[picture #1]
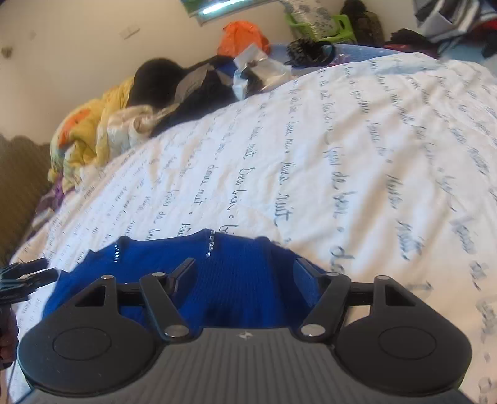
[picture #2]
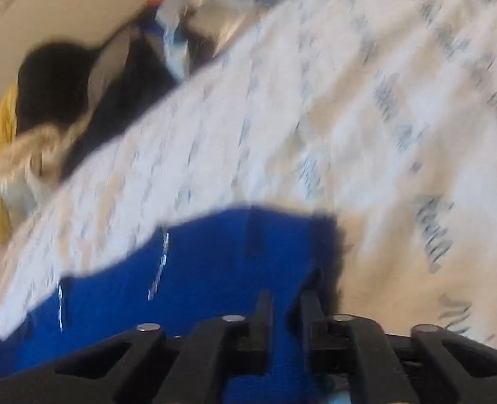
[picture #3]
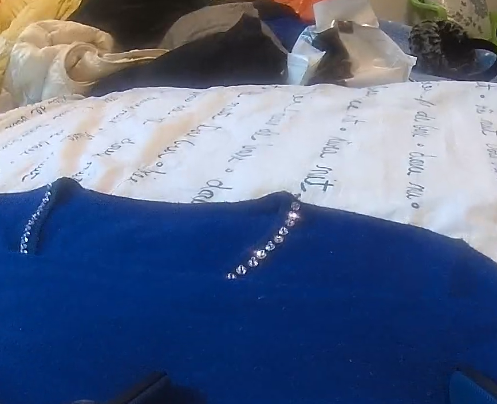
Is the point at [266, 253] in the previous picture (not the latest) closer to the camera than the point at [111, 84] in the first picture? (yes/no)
yes
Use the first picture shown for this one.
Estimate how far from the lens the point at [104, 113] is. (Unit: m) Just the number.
0.768
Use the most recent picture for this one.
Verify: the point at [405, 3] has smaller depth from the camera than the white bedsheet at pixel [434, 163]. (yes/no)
no
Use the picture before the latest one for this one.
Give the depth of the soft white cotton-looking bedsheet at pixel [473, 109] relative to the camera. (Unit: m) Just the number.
0.196
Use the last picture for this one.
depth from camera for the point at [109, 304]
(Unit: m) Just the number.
0.178
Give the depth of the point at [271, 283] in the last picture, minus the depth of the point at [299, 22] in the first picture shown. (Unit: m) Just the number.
-1.403
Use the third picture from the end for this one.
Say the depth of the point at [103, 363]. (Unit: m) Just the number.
0.038
